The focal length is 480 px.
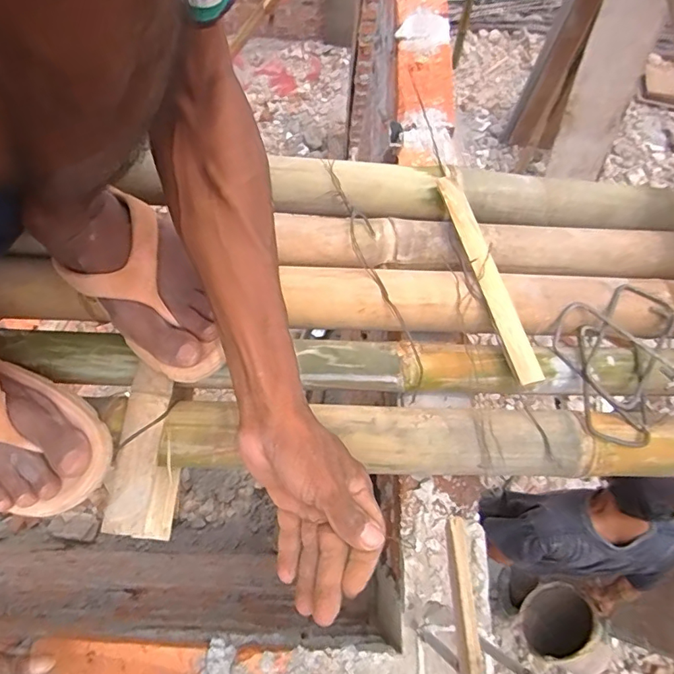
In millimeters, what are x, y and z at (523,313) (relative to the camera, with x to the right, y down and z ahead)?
(185, -23, 474)

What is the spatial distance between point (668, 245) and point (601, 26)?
7.534 feet

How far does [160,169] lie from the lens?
348 mm

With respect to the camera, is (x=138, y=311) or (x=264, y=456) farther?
(x=138, y=311)

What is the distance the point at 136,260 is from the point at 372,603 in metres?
0.533

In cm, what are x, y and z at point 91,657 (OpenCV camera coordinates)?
(-22.0, 28.8, 43.0)

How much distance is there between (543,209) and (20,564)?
2209 mm

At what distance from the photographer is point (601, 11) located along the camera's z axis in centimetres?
216.2

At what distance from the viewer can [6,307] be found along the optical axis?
0.474 meters

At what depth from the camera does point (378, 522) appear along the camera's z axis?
1.156 feet

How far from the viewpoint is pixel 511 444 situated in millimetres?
432

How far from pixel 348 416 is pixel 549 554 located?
106.4 centimetres

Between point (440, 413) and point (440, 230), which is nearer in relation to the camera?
point (440, 413)

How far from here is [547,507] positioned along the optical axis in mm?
1211

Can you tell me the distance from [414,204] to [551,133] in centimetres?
237.7

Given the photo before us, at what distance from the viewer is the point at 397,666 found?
16.99 inches

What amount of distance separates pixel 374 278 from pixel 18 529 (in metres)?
2.320

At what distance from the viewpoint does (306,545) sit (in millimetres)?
368

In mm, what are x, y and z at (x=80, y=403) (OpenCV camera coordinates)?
(-224, 58, 416)

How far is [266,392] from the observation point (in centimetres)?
34.4

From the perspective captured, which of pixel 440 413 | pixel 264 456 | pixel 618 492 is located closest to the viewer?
pixel 264 456

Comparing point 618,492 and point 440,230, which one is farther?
point 618,492

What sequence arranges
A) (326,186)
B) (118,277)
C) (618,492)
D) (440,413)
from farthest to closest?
(618,492), (326,186), (440,413), (118,277)
